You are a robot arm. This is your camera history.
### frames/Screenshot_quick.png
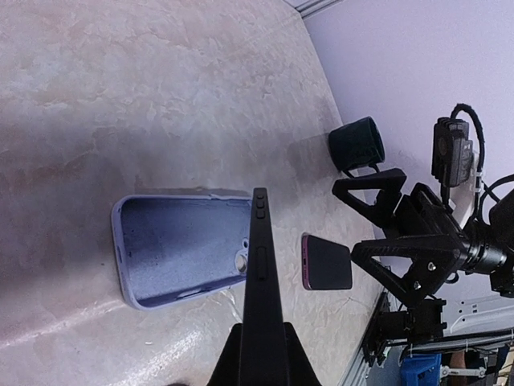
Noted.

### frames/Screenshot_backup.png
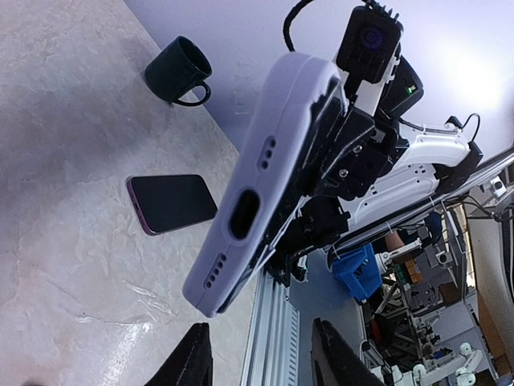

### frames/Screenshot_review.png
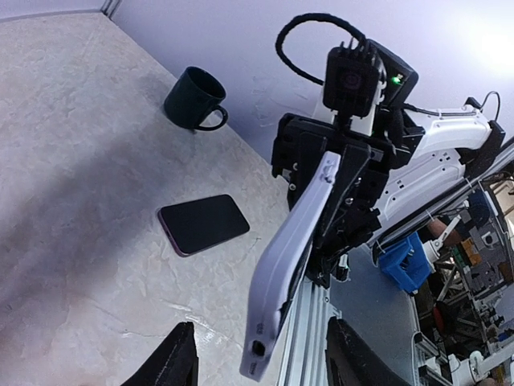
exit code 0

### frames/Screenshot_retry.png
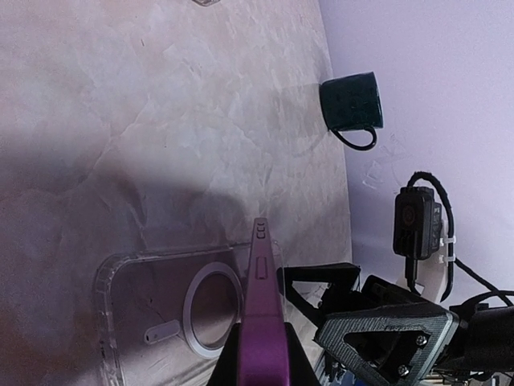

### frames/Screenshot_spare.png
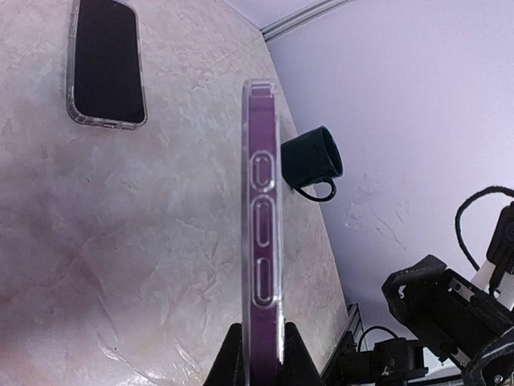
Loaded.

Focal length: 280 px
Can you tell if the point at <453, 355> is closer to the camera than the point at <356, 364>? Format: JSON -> {"estimate": true}
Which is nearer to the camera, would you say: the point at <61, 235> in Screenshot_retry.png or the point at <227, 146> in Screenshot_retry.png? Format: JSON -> {"estimate": "point at <61, 235> in Screenshot_retry.png"}
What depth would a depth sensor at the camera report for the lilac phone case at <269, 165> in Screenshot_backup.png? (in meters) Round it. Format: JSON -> {"estimate_m": 0.06}
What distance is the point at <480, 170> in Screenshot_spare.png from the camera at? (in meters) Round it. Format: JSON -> {"estimate_m": 0.47}
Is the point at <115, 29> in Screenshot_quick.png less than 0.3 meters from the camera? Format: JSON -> {"estimate": true}
